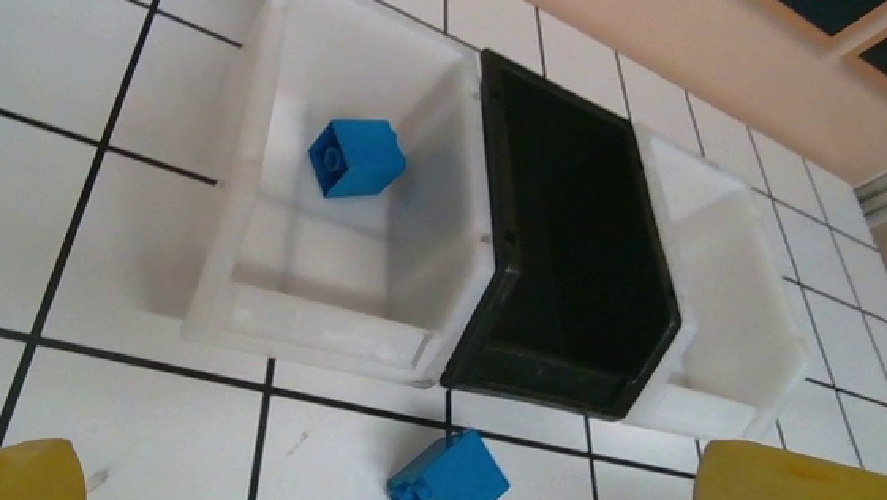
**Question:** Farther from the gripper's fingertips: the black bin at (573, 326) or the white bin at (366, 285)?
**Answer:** The black bin

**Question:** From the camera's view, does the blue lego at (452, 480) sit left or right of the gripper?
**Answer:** Right

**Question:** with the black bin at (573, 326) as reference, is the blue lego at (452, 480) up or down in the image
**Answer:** Down

